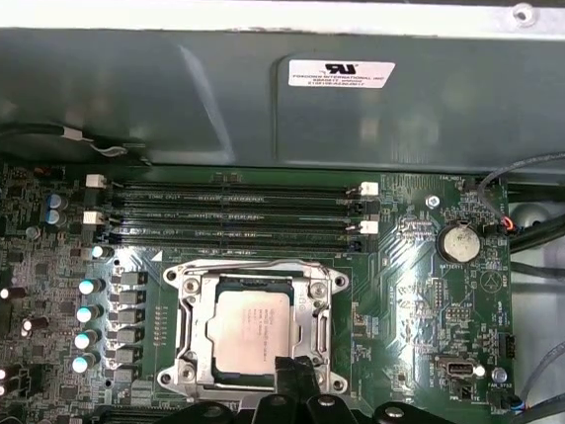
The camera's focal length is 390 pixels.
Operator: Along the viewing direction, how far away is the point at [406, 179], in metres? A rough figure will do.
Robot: Somewhere near 0.23 metres.
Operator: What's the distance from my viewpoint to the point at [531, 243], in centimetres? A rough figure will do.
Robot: The depth is 23 centimetres.
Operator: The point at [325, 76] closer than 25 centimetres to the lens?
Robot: yes
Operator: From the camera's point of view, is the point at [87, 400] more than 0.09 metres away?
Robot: yes
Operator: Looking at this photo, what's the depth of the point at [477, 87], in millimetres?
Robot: Around 123 millimetres.
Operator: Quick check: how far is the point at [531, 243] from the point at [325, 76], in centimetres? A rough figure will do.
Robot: Somewhere around 19 centimetres.
